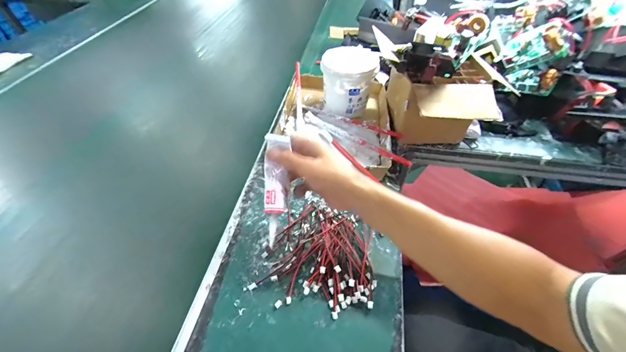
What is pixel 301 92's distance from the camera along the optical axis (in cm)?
69.7

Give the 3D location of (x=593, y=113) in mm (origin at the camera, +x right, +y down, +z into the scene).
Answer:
(558, -125, 546)

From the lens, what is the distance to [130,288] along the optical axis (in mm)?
1112

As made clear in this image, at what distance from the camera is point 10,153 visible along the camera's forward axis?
0.842 m

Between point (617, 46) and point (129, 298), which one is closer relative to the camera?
point (617, 46)

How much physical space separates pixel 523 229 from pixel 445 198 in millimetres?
304

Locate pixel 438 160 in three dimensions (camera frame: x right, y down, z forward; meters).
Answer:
(0.284, -0.035, 0.618)

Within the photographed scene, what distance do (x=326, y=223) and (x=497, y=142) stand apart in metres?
0.423

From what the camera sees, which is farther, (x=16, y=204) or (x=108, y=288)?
(x=108, y=288)

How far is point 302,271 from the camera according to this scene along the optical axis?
16.10 inches

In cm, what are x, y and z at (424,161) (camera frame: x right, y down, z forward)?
(26.0, -3.3, 63.9)

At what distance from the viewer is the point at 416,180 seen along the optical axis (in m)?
1.059

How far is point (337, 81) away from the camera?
58.4cm

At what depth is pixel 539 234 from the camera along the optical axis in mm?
989

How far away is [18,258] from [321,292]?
979mm

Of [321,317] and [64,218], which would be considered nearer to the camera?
[321,317]

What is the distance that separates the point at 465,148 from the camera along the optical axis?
0.578 metres

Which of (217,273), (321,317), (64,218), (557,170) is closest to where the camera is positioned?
(321,317)

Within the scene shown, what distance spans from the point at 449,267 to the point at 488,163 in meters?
0.391

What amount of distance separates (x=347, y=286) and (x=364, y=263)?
0.044 meters

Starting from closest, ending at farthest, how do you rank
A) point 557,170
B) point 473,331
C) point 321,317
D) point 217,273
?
point 321,317
point 217,273
point 473,331
point 557,170

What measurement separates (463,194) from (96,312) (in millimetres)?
1394

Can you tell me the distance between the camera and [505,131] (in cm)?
60.7
